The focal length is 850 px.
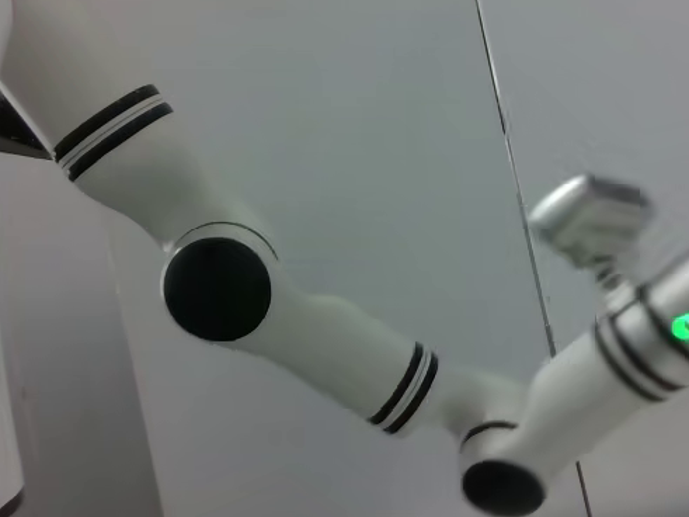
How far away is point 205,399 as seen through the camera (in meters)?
0.817

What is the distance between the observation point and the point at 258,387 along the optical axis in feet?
2.680

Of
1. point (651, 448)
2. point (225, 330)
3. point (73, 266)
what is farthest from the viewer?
point (73, 266)

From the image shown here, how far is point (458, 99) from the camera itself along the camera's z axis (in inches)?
31.68

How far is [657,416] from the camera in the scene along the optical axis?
78.5 centimetres

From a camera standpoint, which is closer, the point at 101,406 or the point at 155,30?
the point at 155,30

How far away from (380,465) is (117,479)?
1687mm

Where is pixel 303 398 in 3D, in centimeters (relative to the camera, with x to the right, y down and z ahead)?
(-3.9, 13.3, 81.5)

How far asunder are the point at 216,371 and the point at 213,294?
36.7cm

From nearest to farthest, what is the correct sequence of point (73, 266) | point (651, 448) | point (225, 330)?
point (225, 330), point (651, 448), point (73, 266)

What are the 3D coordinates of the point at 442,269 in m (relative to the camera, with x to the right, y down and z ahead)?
(0.094, 0.010, 0.805)

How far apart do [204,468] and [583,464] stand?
0.356 m

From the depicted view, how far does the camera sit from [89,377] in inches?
86.14

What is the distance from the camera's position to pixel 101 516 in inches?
91.58

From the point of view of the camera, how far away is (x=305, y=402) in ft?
2.671

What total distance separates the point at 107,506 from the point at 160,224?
79.78 inches

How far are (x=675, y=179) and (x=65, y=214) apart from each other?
5.880 ft

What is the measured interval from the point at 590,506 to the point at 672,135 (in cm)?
35.6

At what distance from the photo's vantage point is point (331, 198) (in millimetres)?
813

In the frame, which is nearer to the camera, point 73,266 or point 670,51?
point 670,51

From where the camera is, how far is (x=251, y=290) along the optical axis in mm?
469

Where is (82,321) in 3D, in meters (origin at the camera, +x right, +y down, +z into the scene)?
(-0.658, 0.157, 2.180)
